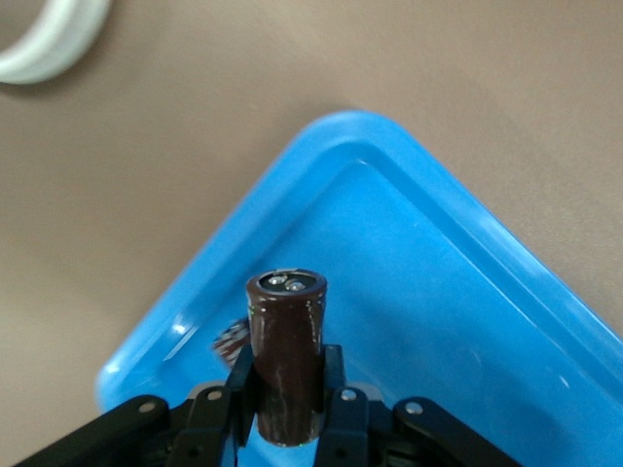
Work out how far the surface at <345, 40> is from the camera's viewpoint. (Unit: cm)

19.5 centimeters.

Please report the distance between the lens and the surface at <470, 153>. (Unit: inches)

7.6 inches.

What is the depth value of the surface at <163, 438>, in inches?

4.2 inches.

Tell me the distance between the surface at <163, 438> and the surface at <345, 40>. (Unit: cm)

19.2 centimeters.

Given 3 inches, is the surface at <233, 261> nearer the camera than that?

No.

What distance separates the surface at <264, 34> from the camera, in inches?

8.0 inches.

